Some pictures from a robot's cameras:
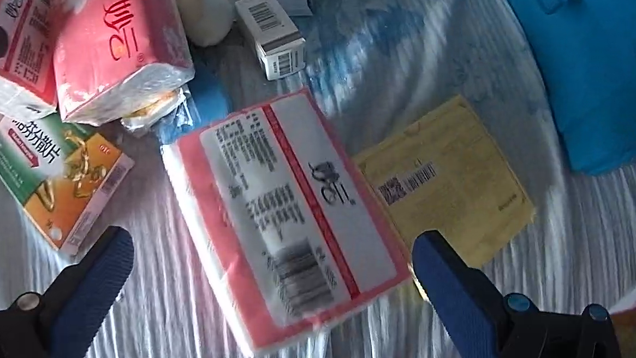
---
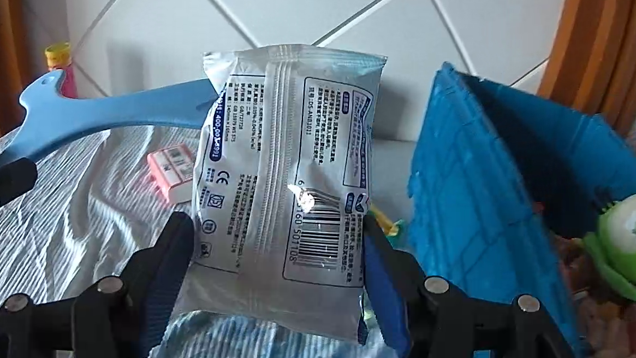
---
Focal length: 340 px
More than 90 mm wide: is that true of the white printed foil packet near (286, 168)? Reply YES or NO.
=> NO.
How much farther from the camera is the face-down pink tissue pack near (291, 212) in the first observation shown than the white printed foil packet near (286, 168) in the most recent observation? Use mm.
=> 28 mm.
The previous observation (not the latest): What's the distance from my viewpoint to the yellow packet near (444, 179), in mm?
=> 184 mm.
